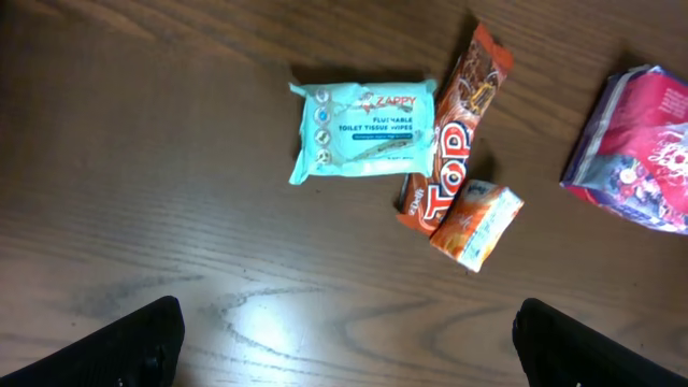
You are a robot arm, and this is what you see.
(1) Between the small orange packet at column 481, row 214 and the teal wipes pack, which would min() with key set to pixel x return, the teal wipes pack or the small orange packet at column 481, row 214?
Solution: The teal wipes pack
(2) Which way, leftward or rightward in the camera's view, must the small orange packet at column 481, row 214 be slid to knock into the teal wipes pack?
Solution: Leftward
